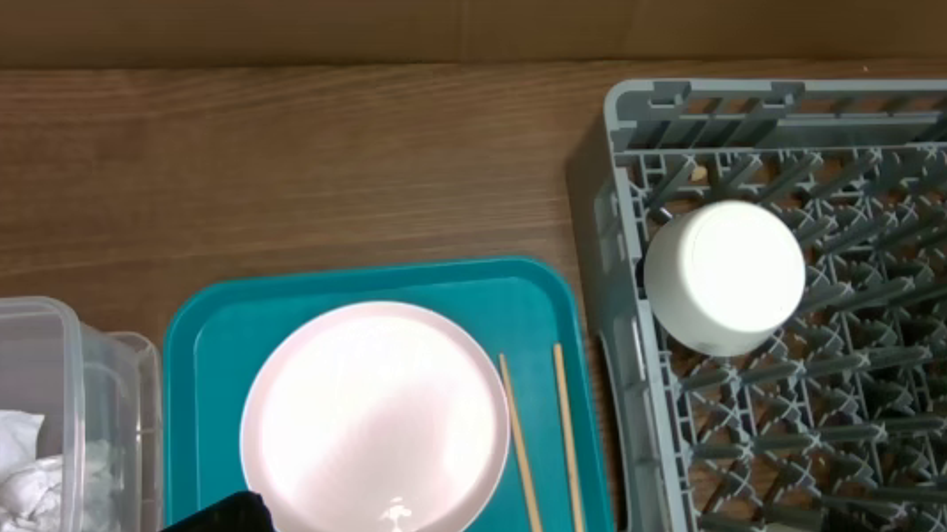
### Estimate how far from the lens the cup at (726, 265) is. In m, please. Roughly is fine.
0.40

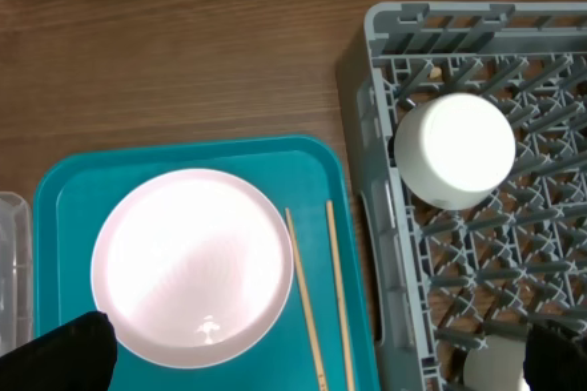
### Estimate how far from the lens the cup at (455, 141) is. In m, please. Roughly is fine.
0.40

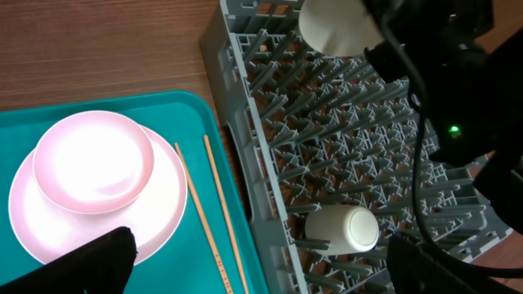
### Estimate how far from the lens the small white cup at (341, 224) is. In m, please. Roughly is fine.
0.34

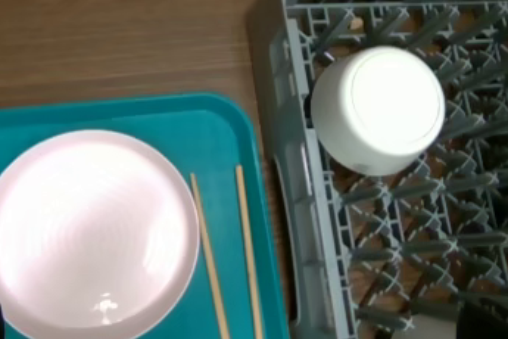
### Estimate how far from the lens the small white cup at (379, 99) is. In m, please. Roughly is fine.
0.40

